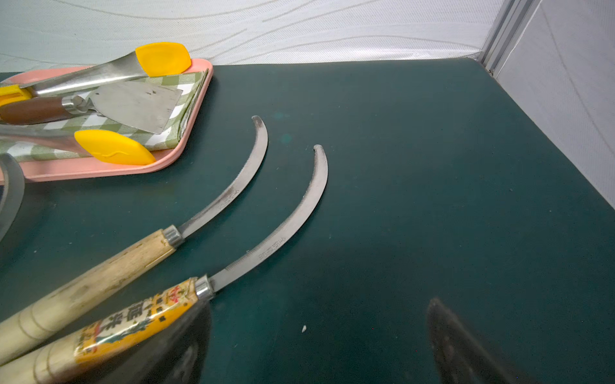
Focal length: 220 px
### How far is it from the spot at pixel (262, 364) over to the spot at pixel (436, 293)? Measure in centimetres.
13.2 centimetres

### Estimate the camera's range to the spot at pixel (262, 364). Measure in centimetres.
14.5 centimetres

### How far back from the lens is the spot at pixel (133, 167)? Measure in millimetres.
232 millimetres

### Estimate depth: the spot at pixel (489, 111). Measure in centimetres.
28.6 centimetres

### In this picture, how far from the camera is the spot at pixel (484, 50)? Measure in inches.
14.3 inches

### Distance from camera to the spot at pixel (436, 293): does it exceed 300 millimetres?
no

